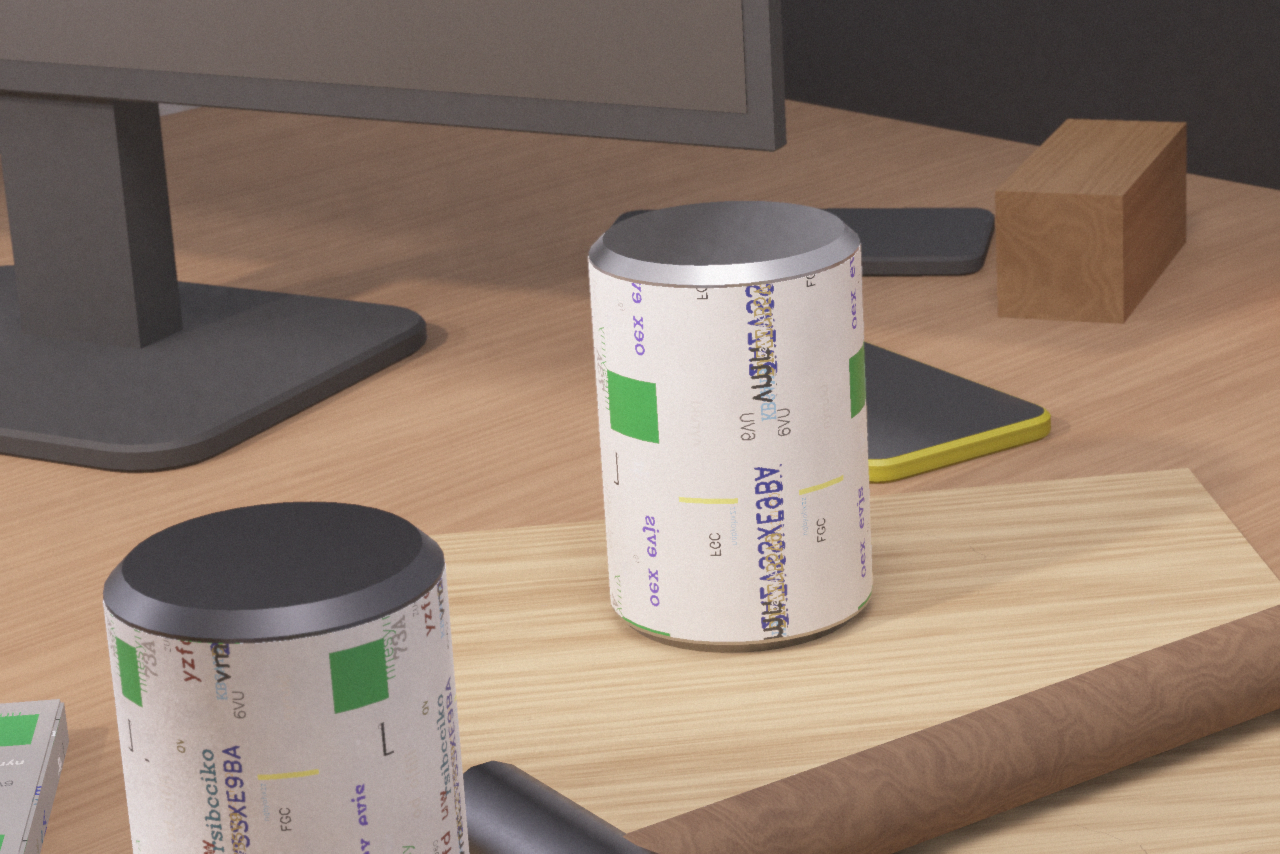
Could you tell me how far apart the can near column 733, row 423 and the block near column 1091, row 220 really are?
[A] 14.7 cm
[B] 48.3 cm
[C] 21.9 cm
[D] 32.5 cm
D
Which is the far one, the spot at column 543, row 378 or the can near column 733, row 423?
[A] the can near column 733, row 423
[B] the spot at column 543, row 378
B
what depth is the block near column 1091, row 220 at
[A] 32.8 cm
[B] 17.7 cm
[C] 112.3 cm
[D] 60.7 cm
C
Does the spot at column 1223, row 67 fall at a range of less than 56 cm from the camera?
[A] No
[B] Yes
A
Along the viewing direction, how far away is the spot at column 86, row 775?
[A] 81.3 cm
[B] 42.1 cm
A
